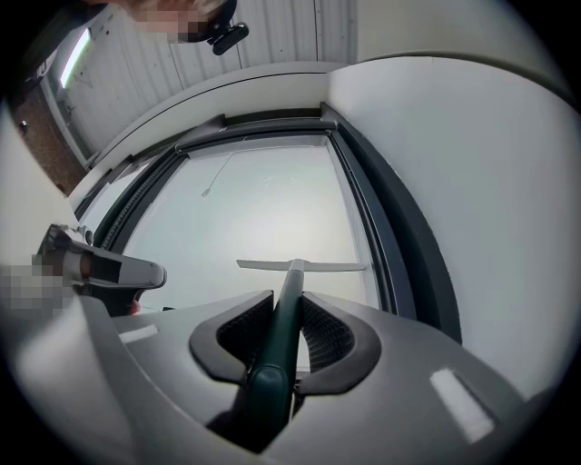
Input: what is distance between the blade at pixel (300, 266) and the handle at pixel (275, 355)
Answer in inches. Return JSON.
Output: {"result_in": 4.1}
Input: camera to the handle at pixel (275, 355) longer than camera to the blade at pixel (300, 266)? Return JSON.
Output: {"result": false}
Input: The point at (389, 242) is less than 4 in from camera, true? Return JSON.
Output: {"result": false}
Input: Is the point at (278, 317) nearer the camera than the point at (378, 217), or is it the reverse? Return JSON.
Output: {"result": "point at (278, 317)"}
